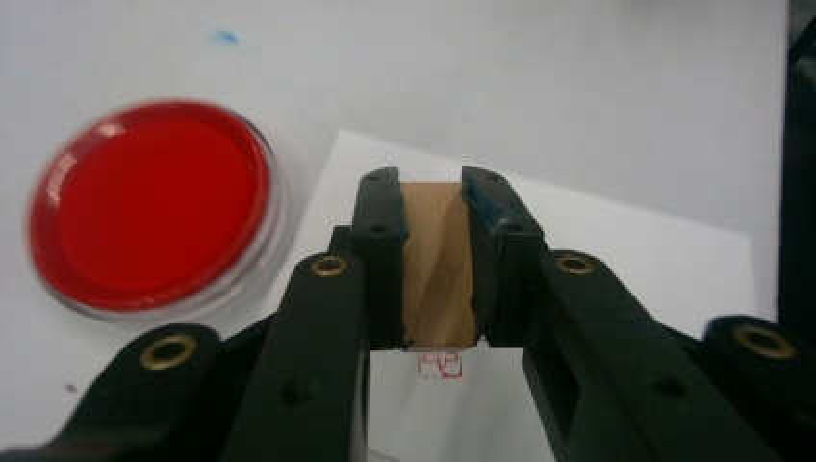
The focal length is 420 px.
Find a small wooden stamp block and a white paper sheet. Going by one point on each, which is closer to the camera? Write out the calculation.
Small wooden stamp block: pixel (437, 264), depth ~ 9.6 cm
White paper sheet: pixel (616, 239), depth ~ 14.2 cm
Compare the depths: 9.6 < 14.2
Closer: small wooden stamp block
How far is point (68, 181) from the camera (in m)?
0.14
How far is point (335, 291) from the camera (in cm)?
7.0
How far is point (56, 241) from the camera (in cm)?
12.9
